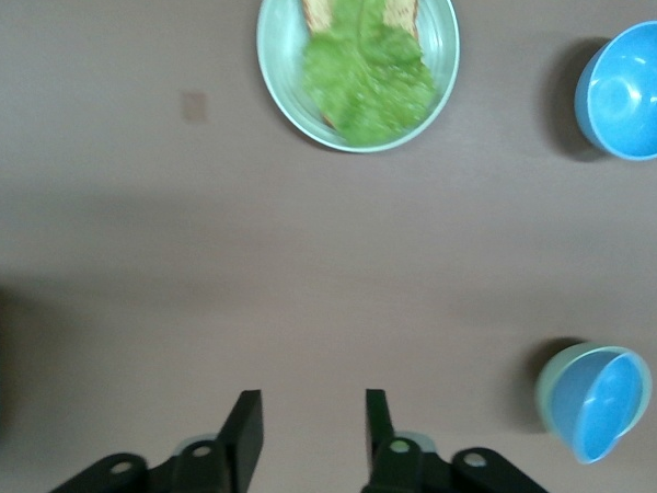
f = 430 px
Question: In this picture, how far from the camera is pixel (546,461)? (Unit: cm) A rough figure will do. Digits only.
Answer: 57

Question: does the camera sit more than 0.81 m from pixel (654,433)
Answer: Nope

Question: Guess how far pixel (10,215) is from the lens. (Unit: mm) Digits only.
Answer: 434

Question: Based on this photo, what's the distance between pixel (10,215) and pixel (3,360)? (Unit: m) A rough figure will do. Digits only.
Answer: 0.16

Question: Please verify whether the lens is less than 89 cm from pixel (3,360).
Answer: Yep

